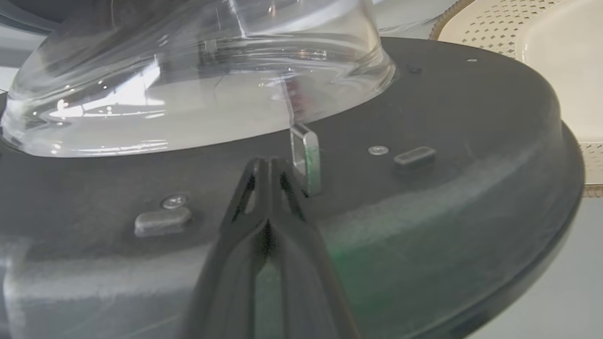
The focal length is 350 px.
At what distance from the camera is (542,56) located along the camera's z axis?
45.1cm

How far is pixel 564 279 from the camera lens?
1.660ft

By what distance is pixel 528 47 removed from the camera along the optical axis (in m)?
0.441

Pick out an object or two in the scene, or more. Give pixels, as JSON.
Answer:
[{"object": "metal latch", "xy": [304, 155]}]

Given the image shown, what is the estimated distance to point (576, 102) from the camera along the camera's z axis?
45.6 cm

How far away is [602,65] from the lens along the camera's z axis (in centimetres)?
42.6

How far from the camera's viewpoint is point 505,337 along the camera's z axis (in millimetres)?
575
